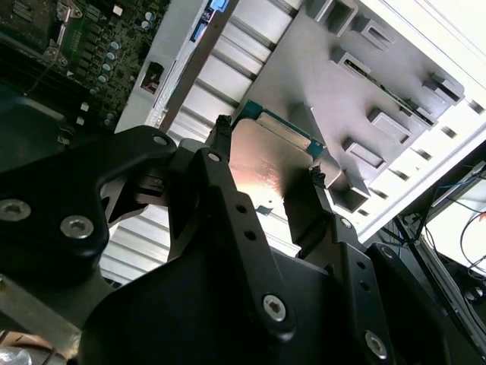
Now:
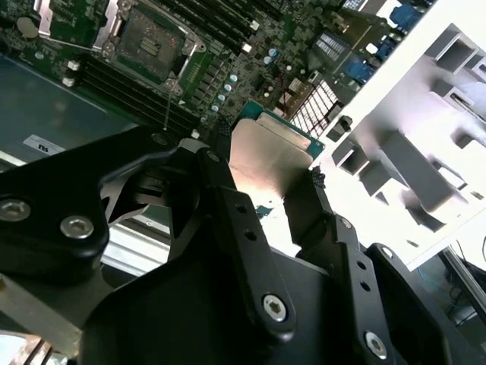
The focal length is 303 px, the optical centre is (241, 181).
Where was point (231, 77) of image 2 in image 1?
[112, 44]
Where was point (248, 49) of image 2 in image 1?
[119, 12]
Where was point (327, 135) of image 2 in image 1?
[142, 86]
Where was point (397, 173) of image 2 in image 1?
hidden
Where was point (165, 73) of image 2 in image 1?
[45, 41]
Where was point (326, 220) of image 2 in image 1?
on the gripper
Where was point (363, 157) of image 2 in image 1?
hidden
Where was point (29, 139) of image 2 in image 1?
out of view
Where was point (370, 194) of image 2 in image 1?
hidden
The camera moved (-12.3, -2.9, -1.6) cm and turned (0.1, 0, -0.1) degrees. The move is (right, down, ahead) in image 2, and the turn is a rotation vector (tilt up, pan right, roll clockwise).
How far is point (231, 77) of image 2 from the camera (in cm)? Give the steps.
In image 1: (112, 44)
Lens distortion: small
Corrected for the turn = (112, 44) rotated by (-0.1, 0, 0.1) degrees = (112, 44)
Shift in x = 112 - 231 = -119 px
Pixels from centre = 112 - 241 = -129 px
Depth = (focal length * move right - pixels from centre * move ahead) / shift = (303 * (-12.3) - (-129) * (-1.6)) / (-119) = (-3726.9 - 206.4) / (-119) = -3933.3 / (-119) = 33.1 cm
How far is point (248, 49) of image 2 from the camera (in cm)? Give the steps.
In image 1: (119, 12)
Lens distortion: small
Corrected for the turn = (119, 12) rotated by (-0.1, 0, 0.1) degrees = (119, 12)
Shift in x = 119 - 248 = -129 px
Pixels from centre = 119 - 241 = -122 px
Depth = (focal length * move right - pixels from centre * move ahead) / shift = (303 * (-12.3) - (-122) * (-1.6)) / (-129) = (-3726.9 - 195.2) / (-129) = -3922.1 / (-129) = 30.4 cm
